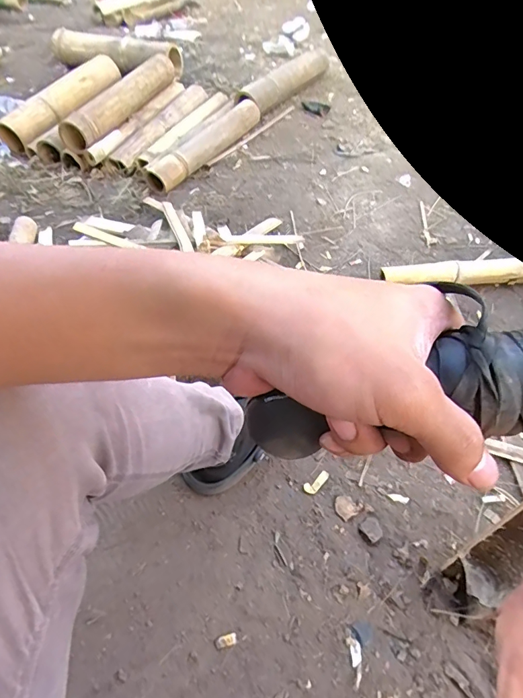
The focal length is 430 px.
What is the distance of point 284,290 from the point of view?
153mm

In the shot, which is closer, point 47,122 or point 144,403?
point 144,403

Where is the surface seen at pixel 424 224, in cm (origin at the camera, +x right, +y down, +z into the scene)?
(43.1, -33.0, 113.5)

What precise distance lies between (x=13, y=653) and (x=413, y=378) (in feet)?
0.880

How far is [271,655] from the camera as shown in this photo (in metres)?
0.511

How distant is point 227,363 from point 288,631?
49.8 cm

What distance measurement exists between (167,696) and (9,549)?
37.9 centimetres

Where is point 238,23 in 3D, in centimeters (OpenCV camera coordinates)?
(-11.7, -169.7, 223.6)

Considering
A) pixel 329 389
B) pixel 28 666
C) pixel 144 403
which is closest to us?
pixel 329 389

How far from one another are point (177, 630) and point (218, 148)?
1.238m

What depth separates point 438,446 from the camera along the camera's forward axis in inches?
5.93

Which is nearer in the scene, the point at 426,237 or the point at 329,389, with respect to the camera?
the point at 329,389

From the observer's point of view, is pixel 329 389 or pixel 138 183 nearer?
pixel 329 389

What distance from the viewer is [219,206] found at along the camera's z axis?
1135mm

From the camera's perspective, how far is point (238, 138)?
1.361 meters

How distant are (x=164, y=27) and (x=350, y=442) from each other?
2477 millimetres

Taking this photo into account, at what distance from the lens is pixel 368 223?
3.669 feet

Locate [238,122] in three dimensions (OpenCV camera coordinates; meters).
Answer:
(-0.074, -0.720, 1.365)

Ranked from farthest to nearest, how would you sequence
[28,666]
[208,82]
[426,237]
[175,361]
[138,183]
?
1. [208,82]
2. [138,183]
3. [426,237]
4. [28,666]
5. [175,361]

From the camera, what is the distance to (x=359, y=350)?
14.4 cm

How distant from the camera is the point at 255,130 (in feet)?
4.668

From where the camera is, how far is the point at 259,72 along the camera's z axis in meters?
1.759

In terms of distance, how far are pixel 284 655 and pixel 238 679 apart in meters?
0.059
